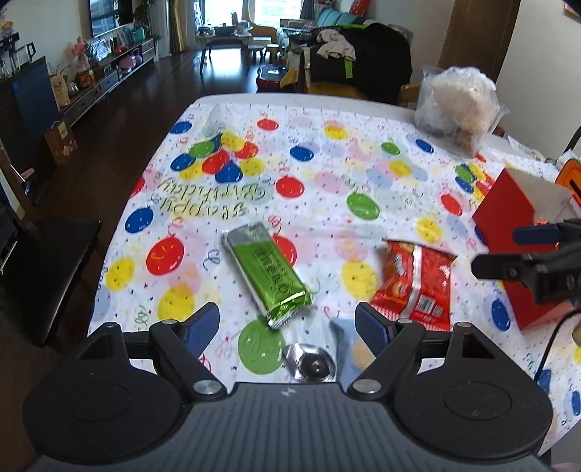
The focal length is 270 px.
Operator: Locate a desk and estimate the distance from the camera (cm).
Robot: (327, 109), 54.6 centimetres
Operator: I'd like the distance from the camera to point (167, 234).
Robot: 30.2 centimetres
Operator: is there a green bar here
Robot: Yes
